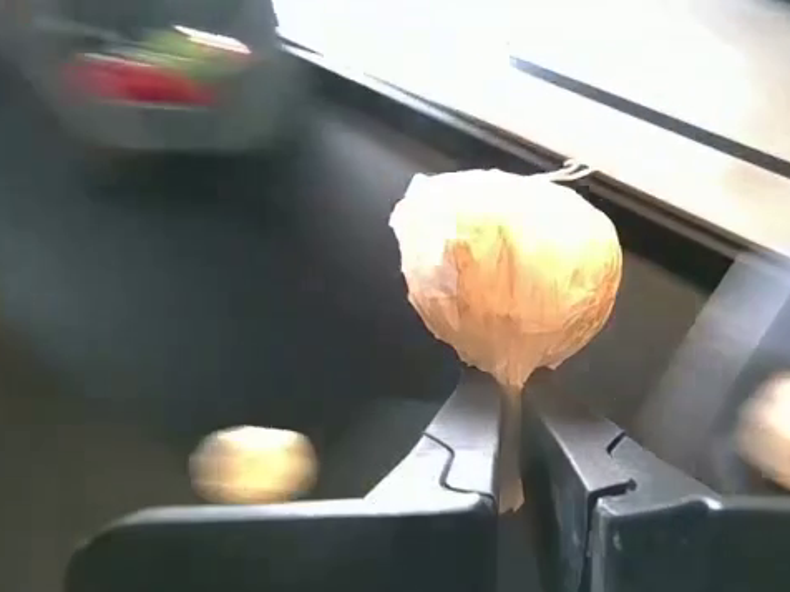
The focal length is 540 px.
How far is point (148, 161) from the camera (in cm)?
40.8
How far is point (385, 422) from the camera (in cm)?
27.1
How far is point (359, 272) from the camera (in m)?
0.332
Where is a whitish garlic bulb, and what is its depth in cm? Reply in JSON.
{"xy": [251, 461], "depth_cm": 23.8}
